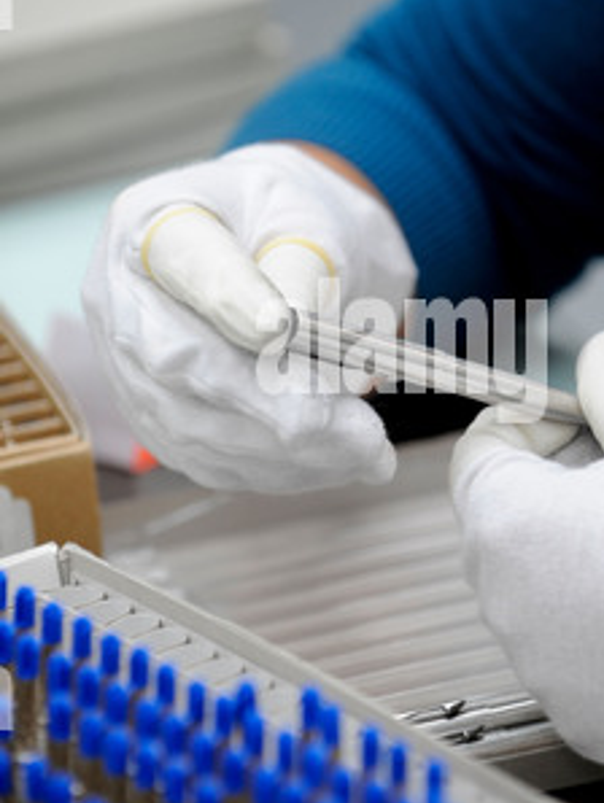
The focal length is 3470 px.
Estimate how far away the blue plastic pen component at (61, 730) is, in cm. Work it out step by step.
Edge pixels: (60, 692), (60, 768)
Actual size: about 2.4 cm
Size in pixels = 768 - 692 = 76 px
Distance = focal length * actual size / size in pixels = 3470 * 2.4 / 76 = 109.6 cm
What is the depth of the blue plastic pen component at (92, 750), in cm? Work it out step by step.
Edge pixels: (94, 710), (88, 789)
Actual size: about 2.4 cm
Size in pixels = sqrt((94 - 88)^2 + (789 - 710)^2) = 79 px
Distance = focal length * actual size / size in pixels = 3470 * 2.4 / 79 = 105.4 cm
